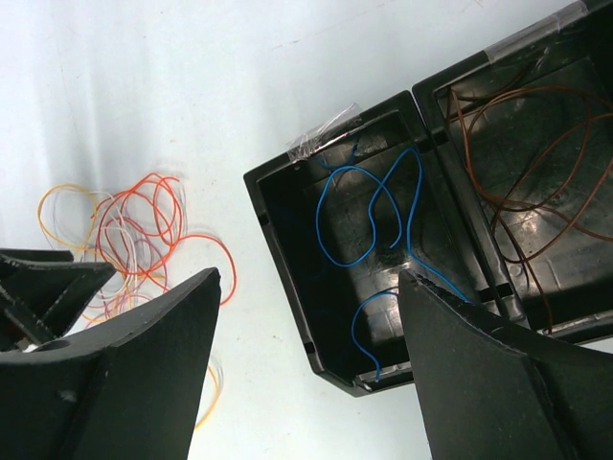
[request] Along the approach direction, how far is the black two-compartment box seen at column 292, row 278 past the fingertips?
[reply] roughly 0.052 meters
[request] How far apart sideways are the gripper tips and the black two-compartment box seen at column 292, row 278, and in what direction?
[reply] left: 0.011 meters
